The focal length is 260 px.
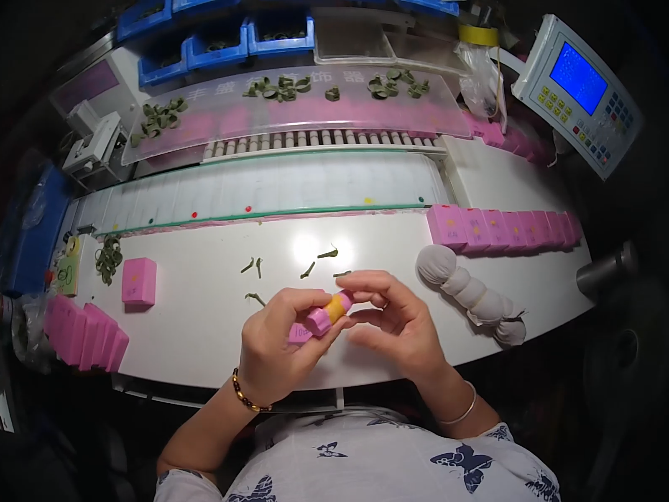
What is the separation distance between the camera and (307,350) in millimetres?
213

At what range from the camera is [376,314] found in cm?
27.3

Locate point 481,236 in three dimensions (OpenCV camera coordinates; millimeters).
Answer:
(244, -23, 374)

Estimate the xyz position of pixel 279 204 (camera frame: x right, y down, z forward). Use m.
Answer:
(-0.087, -0.074, 0.394)

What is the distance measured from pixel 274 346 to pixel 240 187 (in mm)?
299

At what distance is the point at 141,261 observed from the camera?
1.052 ft

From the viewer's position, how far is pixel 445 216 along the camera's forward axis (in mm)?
381

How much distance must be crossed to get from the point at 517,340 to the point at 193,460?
49.0cm

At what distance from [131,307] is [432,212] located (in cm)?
52.8

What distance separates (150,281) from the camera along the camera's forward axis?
0.327 m

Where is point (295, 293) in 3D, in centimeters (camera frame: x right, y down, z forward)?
(-3.2, 3.4, 20.7)

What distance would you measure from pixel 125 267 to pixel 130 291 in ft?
0.152

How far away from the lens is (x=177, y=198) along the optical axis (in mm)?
387

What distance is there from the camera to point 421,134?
466mm

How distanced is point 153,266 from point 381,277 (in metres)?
0.352

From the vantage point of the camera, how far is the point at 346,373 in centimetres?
33.2

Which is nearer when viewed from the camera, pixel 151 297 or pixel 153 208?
pixel 151 297

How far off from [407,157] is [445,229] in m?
0.160

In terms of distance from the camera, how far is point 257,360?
0.190 meters
